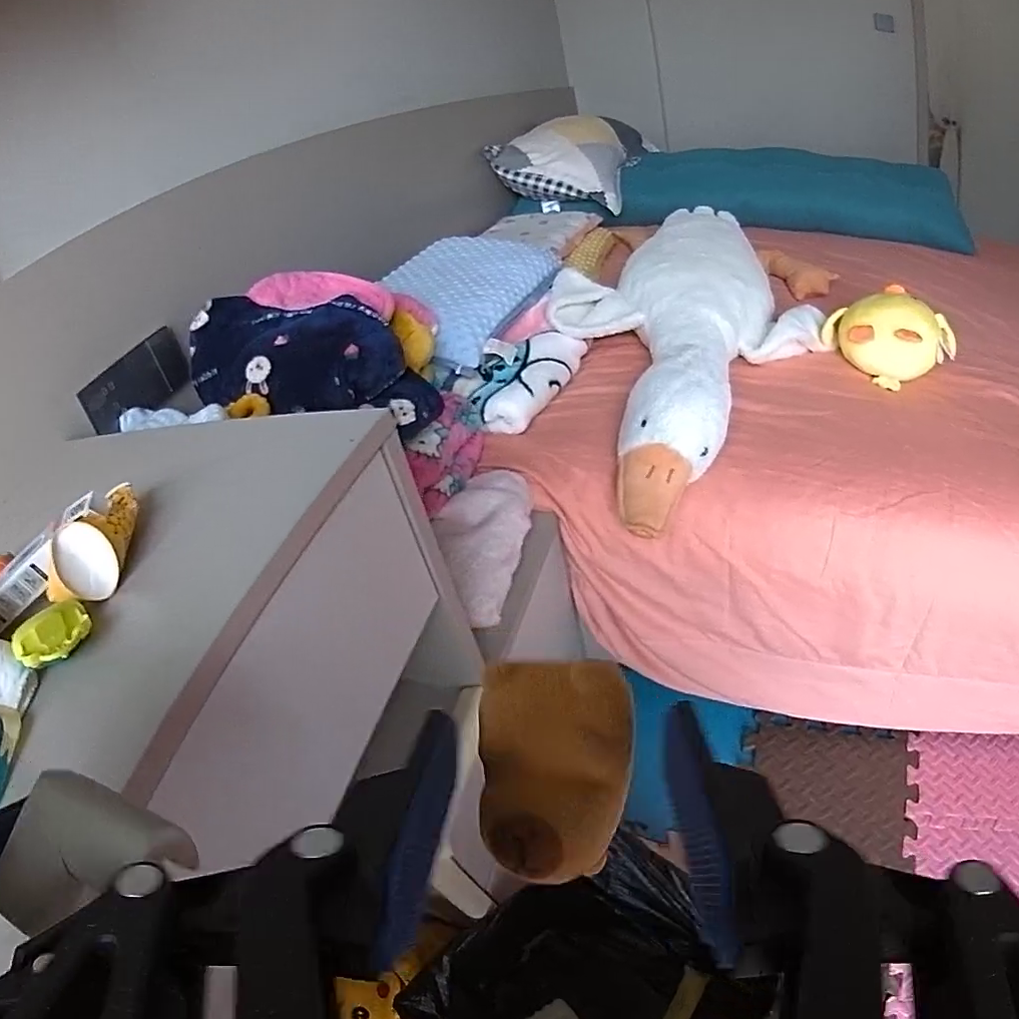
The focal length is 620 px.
If air were blown at the goose plush from the outside inward toward the photo's middle, which way would the goose plush be pushed, left or right? left
If a grayscale depth render shows close things white and distant things black, which would be blacker, the goose plush or the brown plush toy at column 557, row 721? the goose plush
Which image half, right or left, should the arm drop a lid in so it is on the other side from the goose plush? left
If both were identical tools, which would look larger to this wrist camera, the goose plush or the brown plush toy? the brown plush toy
